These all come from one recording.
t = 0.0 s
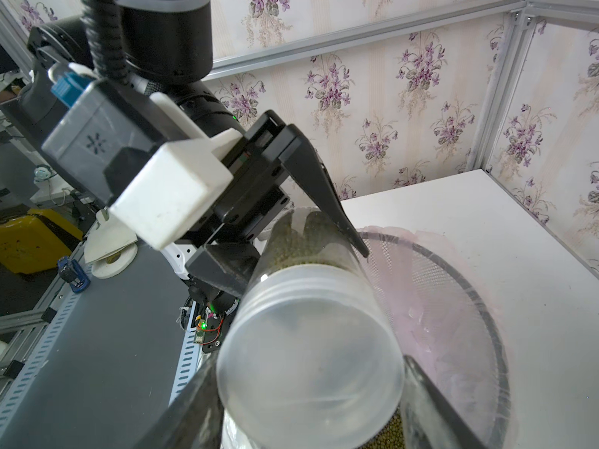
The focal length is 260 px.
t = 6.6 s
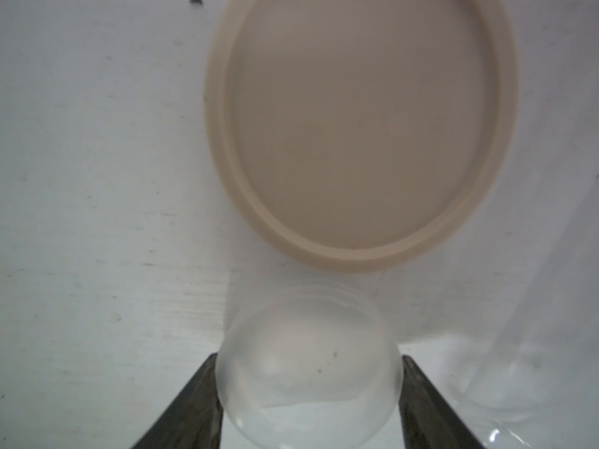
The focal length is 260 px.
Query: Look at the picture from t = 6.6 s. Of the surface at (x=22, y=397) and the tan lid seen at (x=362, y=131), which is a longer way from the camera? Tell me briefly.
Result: The surface at (x=22, y=397) sits farther back.
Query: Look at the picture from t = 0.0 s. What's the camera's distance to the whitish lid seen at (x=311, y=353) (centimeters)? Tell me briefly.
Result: Looks like 8.5 centimeters.
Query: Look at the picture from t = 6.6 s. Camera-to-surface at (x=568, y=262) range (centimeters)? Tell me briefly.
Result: It's about 8.9 centimeters away.
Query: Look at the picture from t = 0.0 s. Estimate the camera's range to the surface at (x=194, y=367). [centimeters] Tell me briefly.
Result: Somewhere near 51.2 centimeters.
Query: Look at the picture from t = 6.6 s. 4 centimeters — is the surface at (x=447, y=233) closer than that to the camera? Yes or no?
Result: no
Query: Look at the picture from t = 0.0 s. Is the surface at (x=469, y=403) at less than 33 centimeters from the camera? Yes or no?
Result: yes
